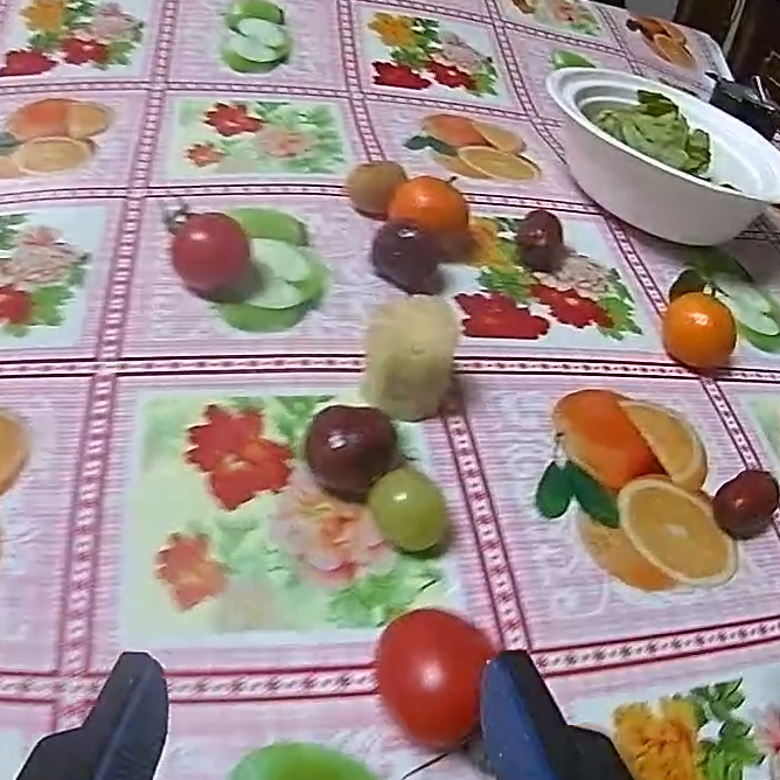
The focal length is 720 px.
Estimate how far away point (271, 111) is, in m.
0.382
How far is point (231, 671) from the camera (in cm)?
18.5
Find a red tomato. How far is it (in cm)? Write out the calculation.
Location: (432, 656)
Opposite edges: (415, 738), (445, 610)
Size in pixels = √((445 − 415)² + (738 − 610)²) = 131 px
Actual size ≈ 3.2 cm
Depth = focal length × actual size ÷ size in pixels = 720 × 3.2 ÷ 131 = 17.6 cm
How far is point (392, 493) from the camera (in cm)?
20.4
